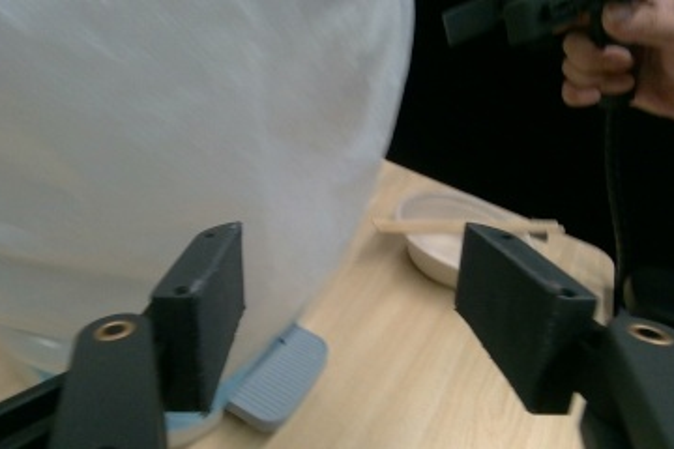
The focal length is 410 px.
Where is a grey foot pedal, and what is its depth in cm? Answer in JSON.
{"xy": [264, 401], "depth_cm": 22.6}
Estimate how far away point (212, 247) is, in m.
0.088
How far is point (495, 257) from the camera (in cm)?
8.4
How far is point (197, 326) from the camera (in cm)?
7.1
